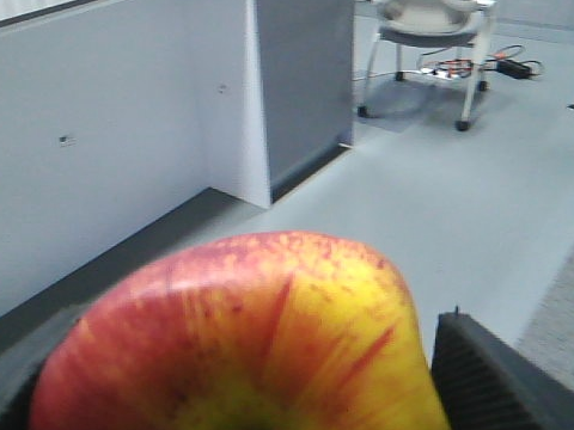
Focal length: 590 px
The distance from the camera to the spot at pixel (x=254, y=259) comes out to 9 centimetres.
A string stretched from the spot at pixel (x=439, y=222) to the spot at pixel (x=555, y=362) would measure 167 centimetres.
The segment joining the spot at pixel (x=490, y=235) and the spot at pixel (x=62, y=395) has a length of 211 centimetres.
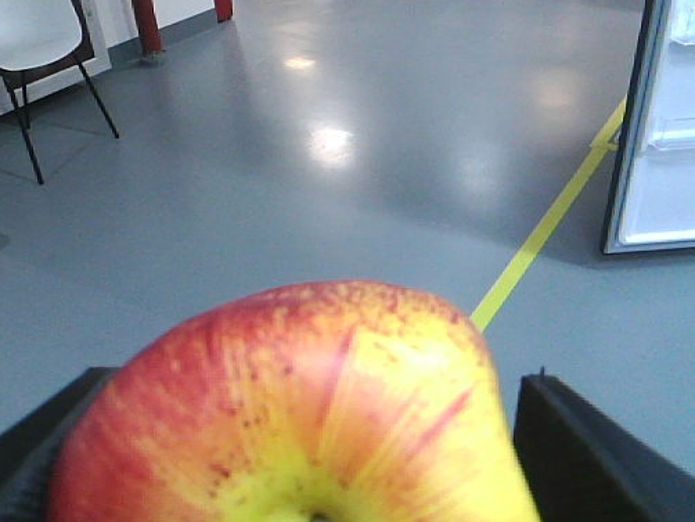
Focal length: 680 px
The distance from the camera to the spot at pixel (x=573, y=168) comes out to 261 centimetres.
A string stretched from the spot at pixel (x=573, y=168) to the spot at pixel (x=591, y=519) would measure 268 centimetres.
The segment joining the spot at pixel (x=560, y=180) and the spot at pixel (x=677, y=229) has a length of 59 centimetres.
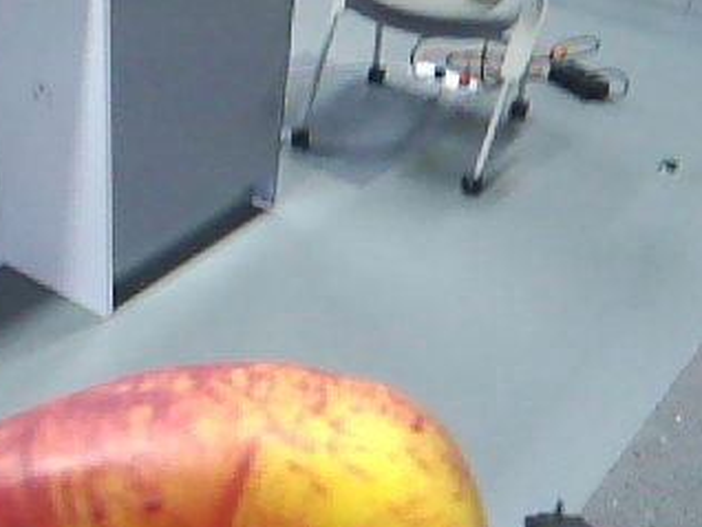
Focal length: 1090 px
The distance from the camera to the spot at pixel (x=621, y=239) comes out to 277 centimetres.
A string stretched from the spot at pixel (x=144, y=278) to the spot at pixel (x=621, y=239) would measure 118 centimetres.
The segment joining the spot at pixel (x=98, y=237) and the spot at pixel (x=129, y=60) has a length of 37 centimetres.
